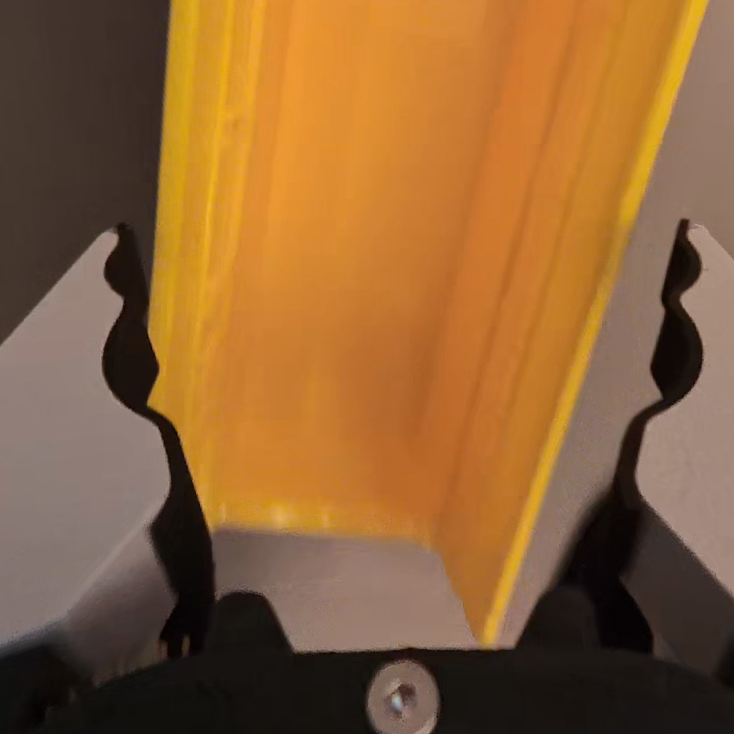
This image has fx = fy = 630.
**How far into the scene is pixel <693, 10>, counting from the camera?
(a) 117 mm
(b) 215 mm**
(a)

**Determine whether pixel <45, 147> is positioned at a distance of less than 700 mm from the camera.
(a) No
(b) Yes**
(b)

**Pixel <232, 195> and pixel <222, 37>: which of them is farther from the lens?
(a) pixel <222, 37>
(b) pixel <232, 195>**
(b)

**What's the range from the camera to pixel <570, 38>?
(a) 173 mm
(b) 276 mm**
(a)

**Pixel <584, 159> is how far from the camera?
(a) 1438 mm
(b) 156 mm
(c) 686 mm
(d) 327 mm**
(b)

